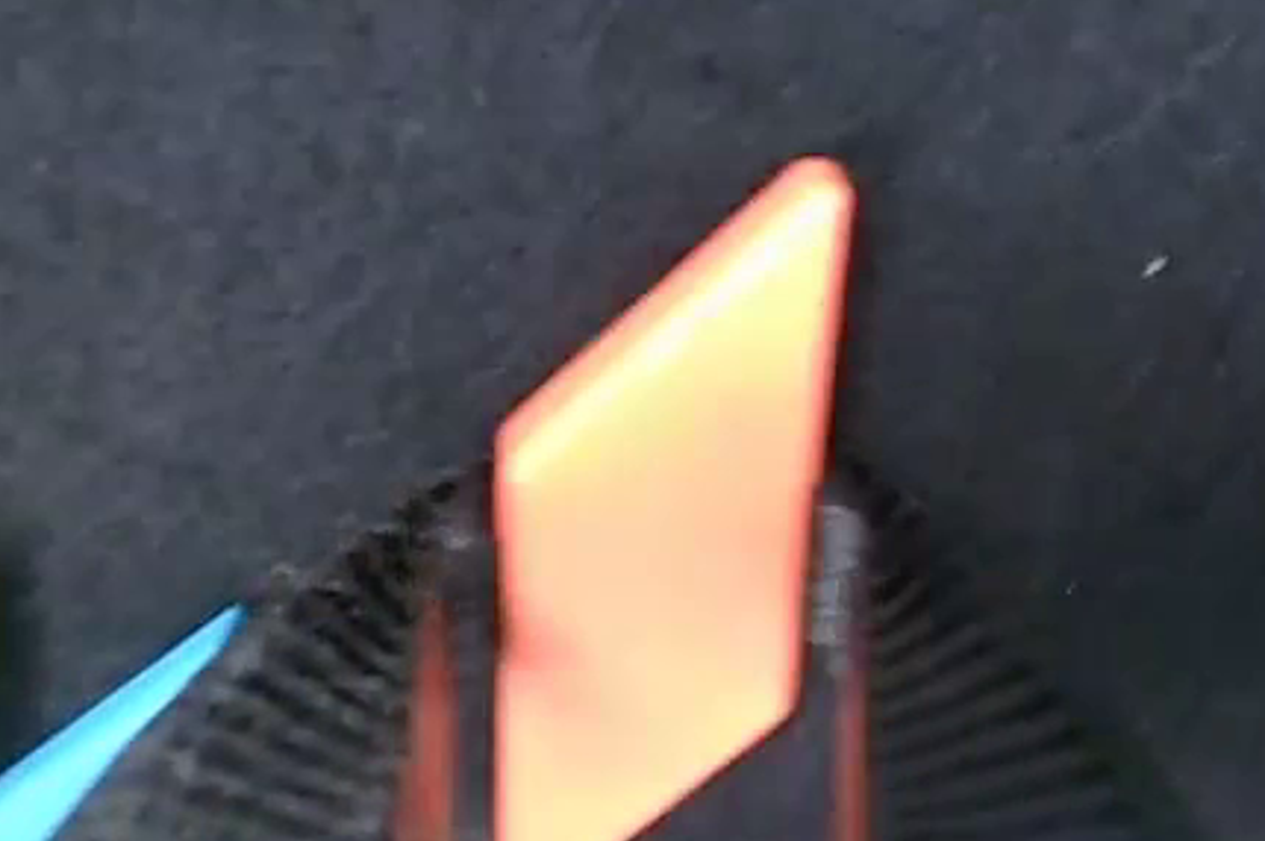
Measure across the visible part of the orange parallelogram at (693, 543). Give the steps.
Real size ~ 2.8 cm
Edges: (497, 521), (807, 557)
Size in pixels = sqrt((807 - 497)**2 + (557 - 521)**2) = 312 px
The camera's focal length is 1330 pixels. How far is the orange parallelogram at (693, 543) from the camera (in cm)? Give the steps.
Depth = focal length * real size / size in pixels = 1330 * 2.8 / 312 = 11.9 cm
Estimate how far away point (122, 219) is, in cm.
11.4
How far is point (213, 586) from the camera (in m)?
0.127
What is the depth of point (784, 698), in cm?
12.6
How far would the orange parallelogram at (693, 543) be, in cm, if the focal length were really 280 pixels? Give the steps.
Depth = focal length * real size / size in pixels = 280 * 2.8 / 312 = 2.5 cm
